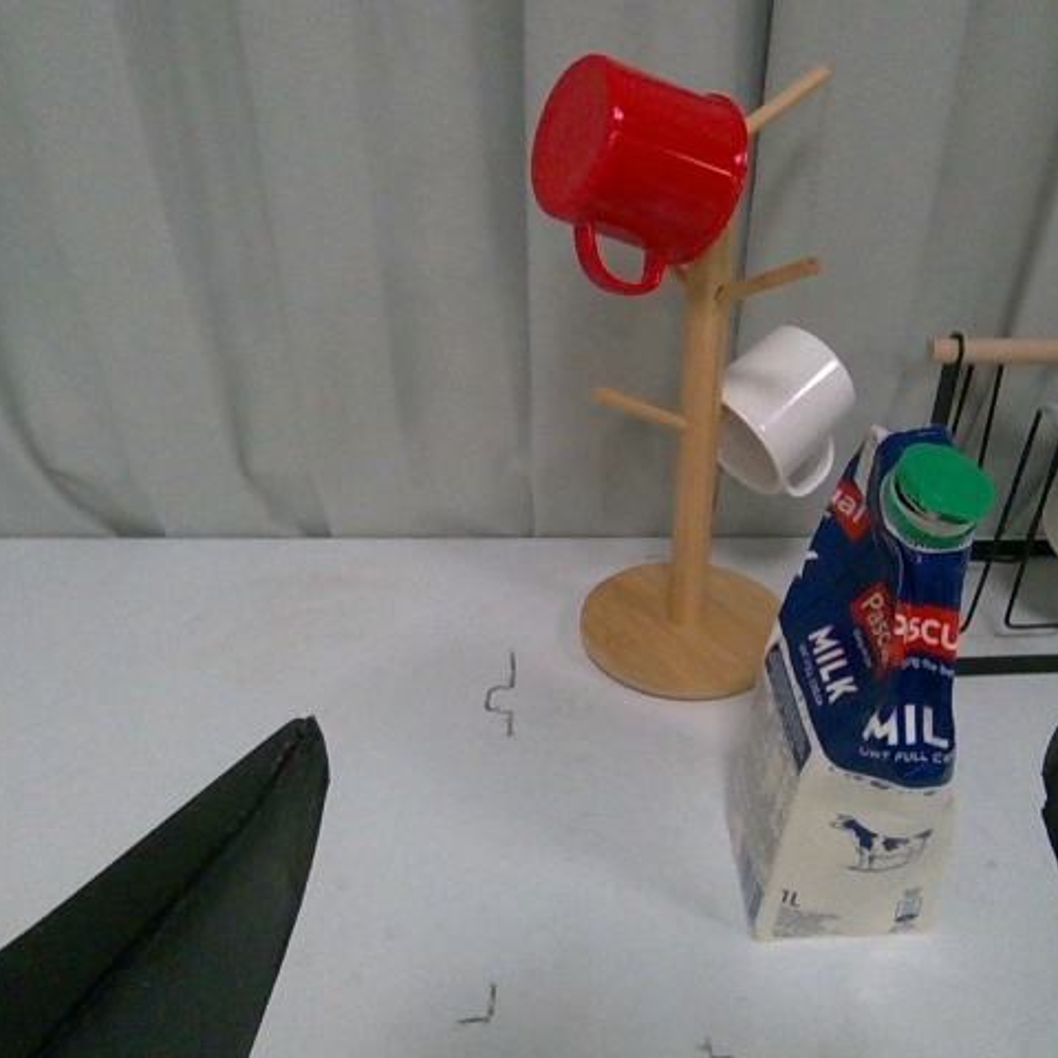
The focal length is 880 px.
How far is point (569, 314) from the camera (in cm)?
51.7
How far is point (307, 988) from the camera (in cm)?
34.9
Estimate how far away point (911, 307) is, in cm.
53.1
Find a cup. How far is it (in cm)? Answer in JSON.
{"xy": [787, 391], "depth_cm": 46.6}
